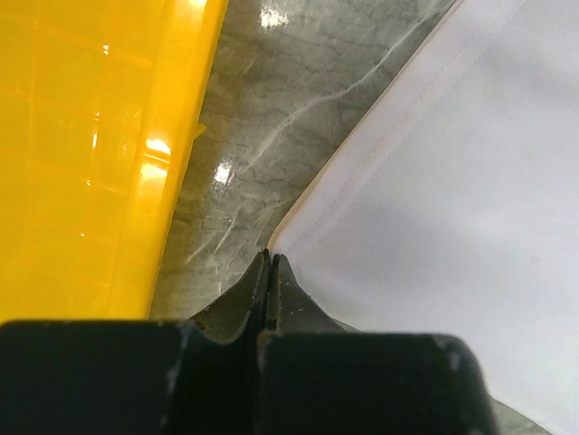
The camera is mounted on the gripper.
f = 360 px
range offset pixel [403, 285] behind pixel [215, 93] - 36 mm
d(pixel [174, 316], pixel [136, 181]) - 116 mm
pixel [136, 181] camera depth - 94 mm
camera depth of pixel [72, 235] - 166 mm
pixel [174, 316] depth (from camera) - 189 mm
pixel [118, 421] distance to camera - 29 mm
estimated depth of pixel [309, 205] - 161 mm
